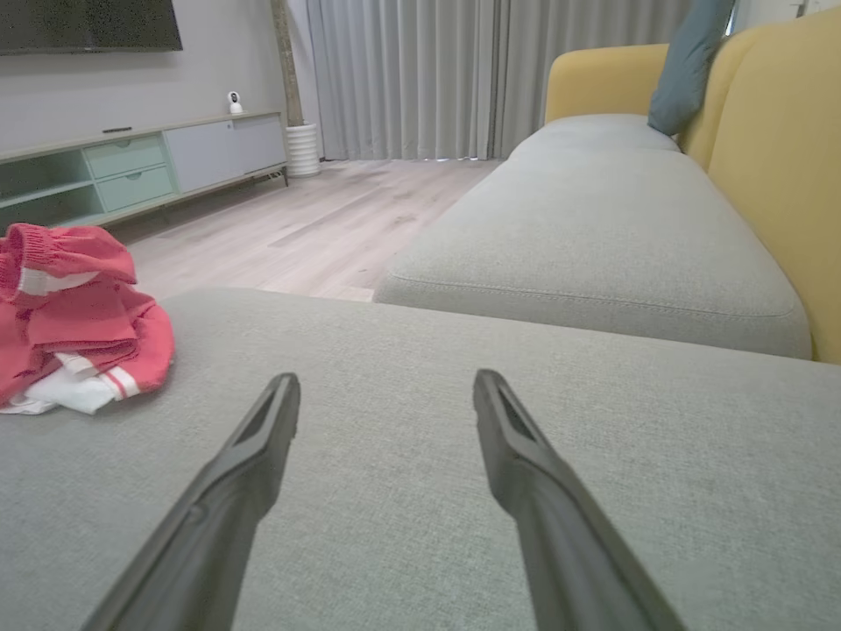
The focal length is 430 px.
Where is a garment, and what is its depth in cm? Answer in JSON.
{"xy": [69, 349], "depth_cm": 36.0}
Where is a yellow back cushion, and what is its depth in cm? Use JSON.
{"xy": [824, 160], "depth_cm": 55.0}
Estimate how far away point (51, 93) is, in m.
2.023
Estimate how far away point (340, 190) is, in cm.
290.9
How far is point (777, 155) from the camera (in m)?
0.713
